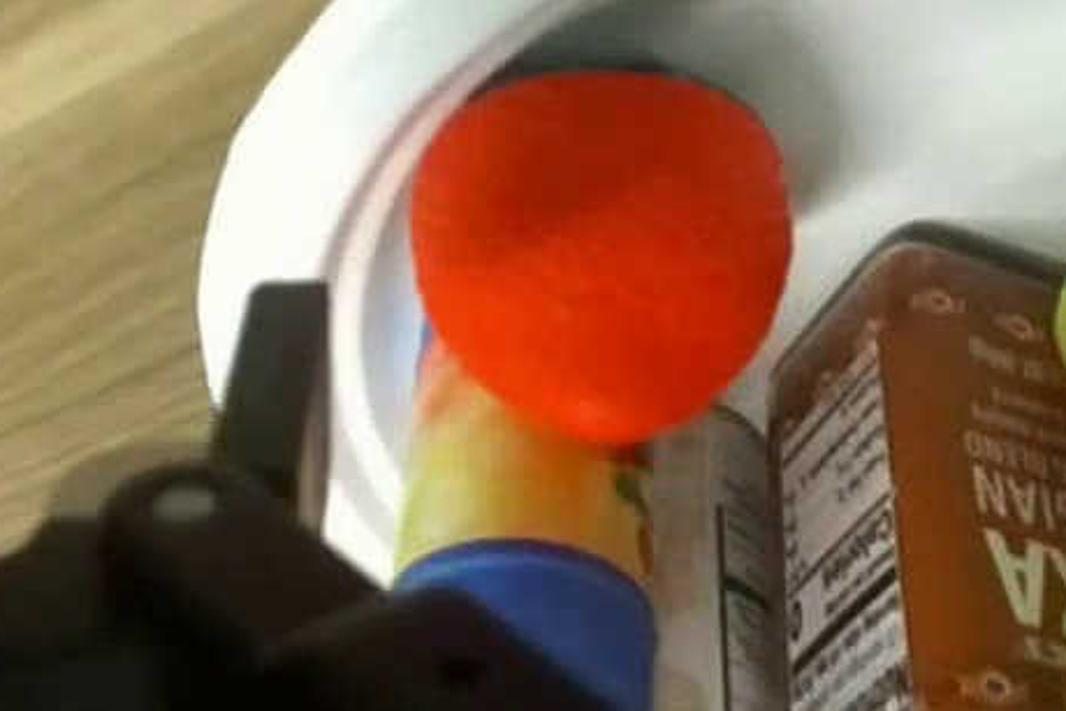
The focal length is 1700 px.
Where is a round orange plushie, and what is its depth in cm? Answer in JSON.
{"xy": [601, 198], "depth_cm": 18.8}
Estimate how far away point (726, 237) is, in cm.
18.8
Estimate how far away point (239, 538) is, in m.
0.11
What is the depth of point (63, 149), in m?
0.24
